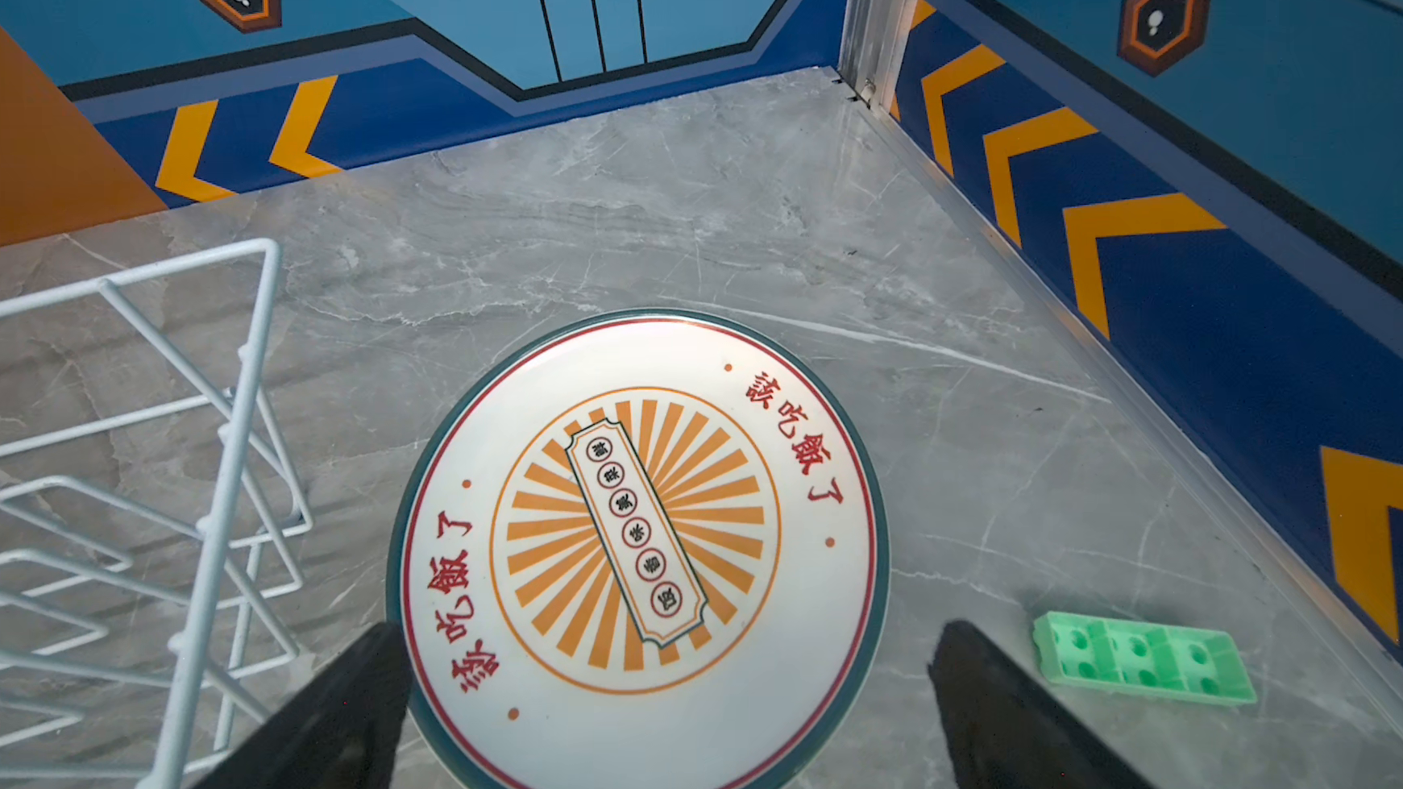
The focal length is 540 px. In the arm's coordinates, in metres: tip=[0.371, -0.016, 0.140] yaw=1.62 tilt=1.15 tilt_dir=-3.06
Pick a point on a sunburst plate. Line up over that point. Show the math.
Sunburst plate: at (642, 566)
Going straight down, the gripper lands at: (697, 720)
Error right in the image ≈ -0.020 m
Error up in the image ≈ 0.045 m
Image right, in the arm's axes = (cos(yaw), sin(yaw)) = (cos(1.62), sin(1.62)) = (-0.049, 0.999)
Image up, in the arm's axes = (-sin(yaw), cos(yaw)) = (-0.999, -0.049)
Move = error right × image right + error up × image up = -0.020 × (-0.049, 0.999) + 0.045 × (-0.999, -0.049) = (-0.044, -0.022) m
Goal = tip + move = (0.371, -0.016) + (-0.044, -0.022) = (0.327, -0.038) m
Length of the move = √((-0.044)² + (-0.022)²) = 0.049 m
Lined up before moving (within 0.02 m)? 0.049 ≥ 0.02, so no
